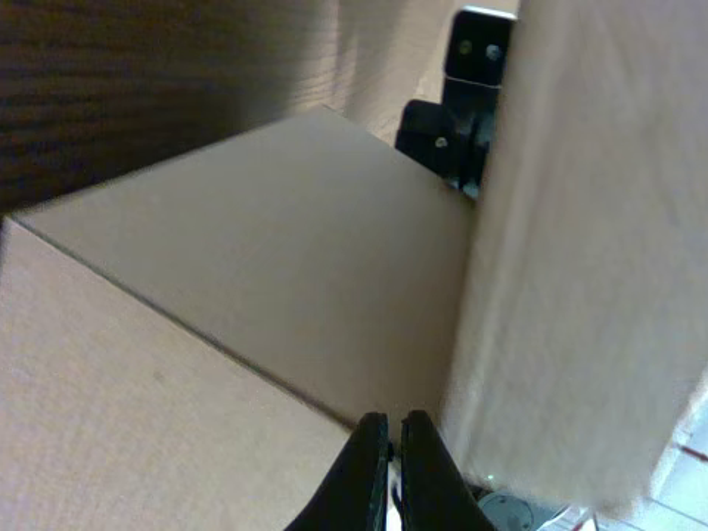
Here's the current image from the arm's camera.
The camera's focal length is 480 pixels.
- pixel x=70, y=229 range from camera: 10 centimeters
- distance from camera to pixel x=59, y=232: 10 centimeters
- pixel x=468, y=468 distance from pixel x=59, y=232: 10 centimeters
